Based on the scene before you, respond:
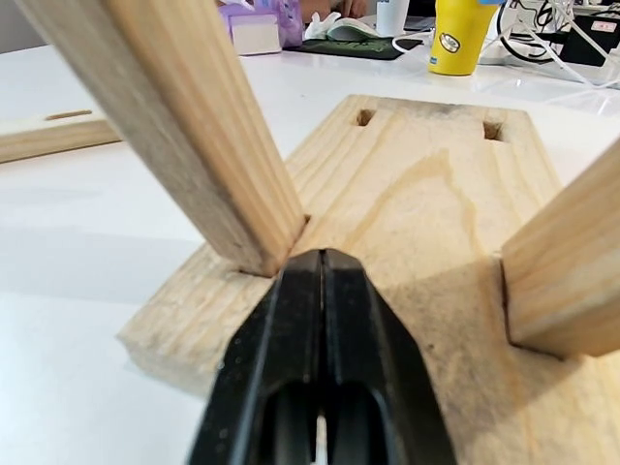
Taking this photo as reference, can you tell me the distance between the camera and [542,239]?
84 millimetres

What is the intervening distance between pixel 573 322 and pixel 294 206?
88 mm

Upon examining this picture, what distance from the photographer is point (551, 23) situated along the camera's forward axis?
0.48m

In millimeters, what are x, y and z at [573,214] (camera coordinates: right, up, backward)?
(65, 8, -73)

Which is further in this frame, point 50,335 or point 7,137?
point 7,137

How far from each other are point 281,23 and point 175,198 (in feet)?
1.99

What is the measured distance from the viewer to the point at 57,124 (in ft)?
0.73

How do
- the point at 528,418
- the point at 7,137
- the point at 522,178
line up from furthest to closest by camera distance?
the point at 7,137 → the point at 522,178 → the point at 528,418

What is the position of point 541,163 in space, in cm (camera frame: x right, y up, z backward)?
(11.8, 4.4, -15.3)

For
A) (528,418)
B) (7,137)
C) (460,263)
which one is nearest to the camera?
(528,418)

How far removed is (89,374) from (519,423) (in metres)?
0.13

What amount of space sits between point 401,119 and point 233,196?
155 millimetres

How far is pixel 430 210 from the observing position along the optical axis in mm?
125

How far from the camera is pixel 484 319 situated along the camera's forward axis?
87 mm

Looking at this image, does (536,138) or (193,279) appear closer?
(193,279)

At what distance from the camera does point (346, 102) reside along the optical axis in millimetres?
219

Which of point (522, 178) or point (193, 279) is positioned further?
point (522, 178)

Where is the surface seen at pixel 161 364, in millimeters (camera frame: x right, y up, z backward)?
(-46, -35, -89)

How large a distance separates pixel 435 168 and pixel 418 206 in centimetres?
3.6

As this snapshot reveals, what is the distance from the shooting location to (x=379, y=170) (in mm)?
149

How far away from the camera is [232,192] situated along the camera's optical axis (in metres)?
0.08

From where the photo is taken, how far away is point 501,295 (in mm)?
93
